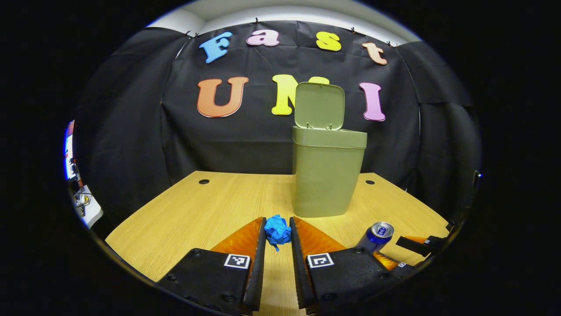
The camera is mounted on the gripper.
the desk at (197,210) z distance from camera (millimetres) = 368
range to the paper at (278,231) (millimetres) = 116
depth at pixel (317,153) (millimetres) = 304
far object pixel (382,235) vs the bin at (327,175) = bin at (327,175)
